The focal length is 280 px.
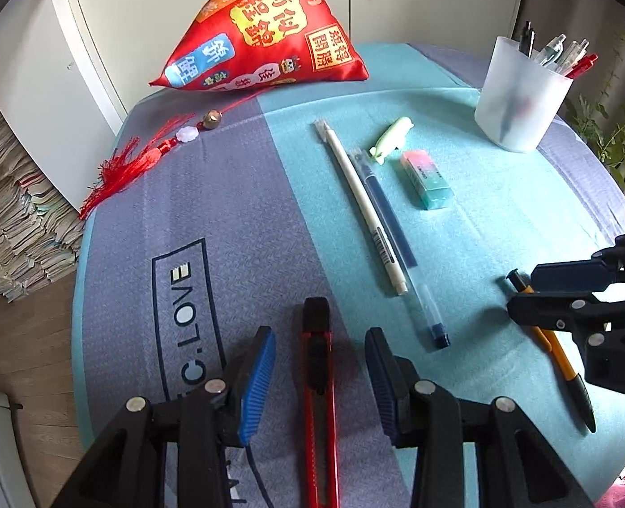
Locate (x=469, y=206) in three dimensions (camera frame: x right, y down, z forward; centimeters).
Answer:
(10.5, -3.3, 16.2)

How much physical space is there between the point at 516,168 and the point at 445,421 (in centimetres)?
22.2

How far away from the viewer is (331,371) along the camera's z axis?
0.386ft

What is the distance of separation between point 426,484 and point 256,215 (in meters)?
0.158

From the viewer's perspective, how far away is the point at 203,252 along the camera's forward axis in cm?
15.5

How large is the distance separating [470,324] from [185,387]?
0.151 m

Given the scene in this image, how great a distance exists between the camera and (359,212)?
16.3cm

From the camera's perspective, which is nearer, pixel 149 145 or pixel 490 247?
pixel 490 247

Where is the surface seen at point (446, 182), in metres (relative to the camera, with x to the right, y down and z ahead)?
(0.086, -0.047, 0.159)

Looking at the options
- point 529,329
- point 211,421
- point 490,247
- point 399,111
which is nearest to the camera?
point 211,421

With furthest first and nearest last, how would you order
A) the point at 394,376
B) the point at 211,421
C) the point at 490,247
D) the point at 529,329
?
the point at 490,247 → the point at 529,329 → the point at 394,376 → the point at 211,421

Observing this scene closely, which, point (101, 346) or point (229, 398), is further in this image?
point (101, 346)

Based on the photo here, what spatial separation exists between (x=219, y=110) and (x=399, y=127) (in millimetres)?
172

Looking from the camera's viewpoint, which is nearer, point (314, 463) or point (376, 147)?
point (314, 463)

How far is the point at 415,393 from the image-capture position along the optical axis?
7.2 cm

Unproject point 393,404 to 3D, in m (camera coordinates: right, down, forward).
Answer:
(0.024, 0.044, 0.070)

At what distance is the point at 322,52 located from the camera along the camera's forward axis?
0.681 feet

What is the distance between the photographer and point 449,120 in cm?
21.1

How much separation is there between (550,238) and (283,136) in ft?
0.722

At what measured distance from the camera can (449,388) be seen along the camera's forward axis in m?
0.108

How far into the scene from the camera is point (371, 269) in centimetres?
14.4

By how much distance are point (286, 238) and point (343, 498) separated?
0.461 feet

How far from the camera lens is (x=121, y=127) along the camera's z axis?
0.258 meters
